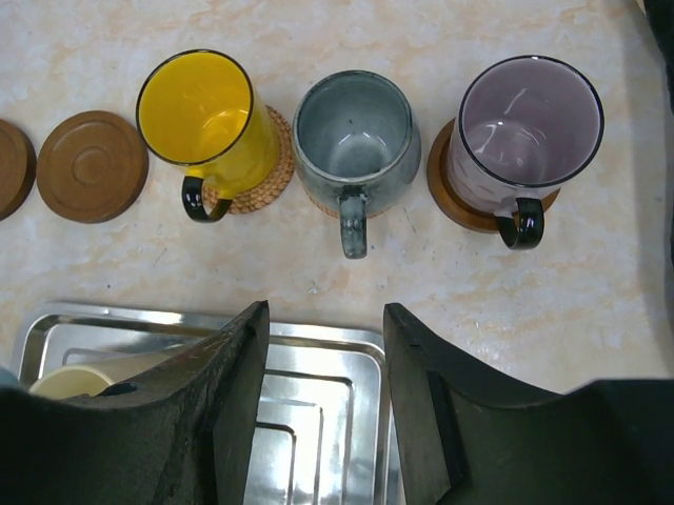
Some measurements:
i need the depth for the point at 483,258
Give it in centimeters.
34.1 cm
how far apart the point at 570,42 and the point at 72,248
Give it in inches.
19.3 in
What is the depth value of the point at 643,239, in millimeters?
328 mm
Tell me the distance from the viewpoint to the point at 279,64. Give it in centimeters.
38.9 cm
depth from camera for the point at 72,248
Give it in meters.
0.386 m
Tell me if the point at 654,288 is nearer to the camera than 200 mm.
no
